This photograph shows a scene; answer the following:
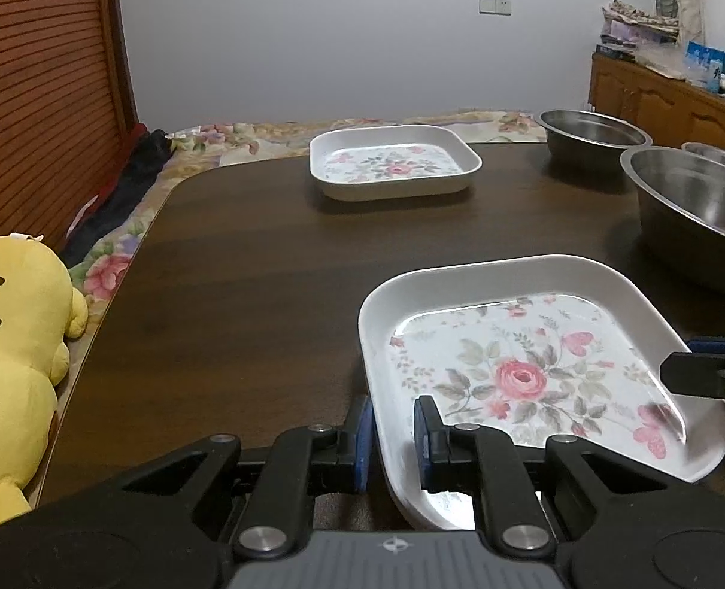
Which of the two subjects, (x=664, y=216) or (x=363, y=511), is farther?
(x=664, y=216)

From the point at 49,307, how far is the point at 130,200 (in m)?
0.47

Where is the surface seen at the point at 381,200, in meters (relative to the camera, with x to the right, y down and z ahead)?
(0.014, -0.073, 0.343)

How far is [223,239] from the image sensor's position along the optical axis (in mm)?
313

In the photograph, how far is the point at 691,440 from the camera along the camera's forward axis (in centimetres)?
14.6

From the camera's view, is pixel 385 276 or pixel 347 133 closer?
pixel 385 276

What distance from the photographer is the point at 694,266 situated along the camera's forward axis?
0.23 m

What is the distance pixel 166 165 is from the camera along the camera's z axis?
3.478 ft

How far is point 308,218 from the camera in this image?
0.33 meters

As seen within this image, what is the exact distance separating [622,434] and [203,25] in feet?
7.05

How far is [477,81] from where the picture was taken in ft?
6.32

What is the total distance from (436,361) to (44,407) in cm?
50.5

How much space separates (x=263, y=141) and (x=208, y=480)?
1.30 metres

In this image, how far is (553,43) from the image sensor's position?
5.900 ft

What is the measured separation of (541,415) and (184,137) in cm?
130.3

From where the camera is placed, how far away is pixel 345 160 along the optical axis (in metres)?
0.41

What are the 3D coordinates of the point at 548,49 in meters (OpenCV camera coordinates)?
(0.890, -1.226, 1.817)

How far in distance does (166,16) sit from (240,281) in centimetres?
202.7

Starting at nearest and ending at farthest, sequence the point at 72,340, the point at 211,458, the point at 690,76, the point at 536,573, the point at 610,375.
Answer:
the point at 536,573
the point at 211,458
the point at 610,375
the point at 72,340
the point at 690,76

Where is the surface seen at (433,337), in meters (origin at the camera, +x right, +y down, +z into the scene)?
(0.034, 0.021, 0.210)

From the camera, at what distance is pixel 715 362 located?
13.6cm

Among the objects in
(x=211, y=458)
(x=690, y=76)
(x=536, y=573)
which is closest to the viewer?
(x=536, y=573)

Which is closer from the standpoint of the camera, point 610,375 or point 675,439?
point 675,439
